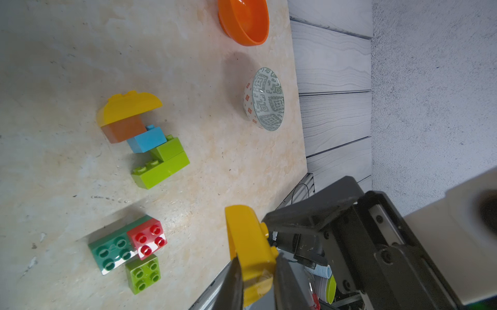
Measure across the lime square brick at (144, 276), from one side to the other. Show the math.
True size ≈ 3.4 cm
Opposite edges: (139, 259), (148, 286)
Size in the image = √((148 − 139)² + (286 − 259)²) = 28 px
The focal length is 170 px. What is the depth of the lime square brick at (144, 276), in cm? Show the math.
Depth = focal length × true size ÷ size in the image = 170 × 3.4 ÷ 28 = 20.6 cm
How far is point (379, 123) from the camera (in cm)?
53.3
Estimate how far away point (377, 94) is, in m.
0.518
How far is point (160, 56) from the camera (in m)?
0.237
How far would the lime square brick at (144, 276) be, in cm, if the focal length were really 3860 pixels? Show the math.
Depth = focal length × true size ÷ size in the image = 3860 × 3.4 ÷ 28 = 468.7 cm
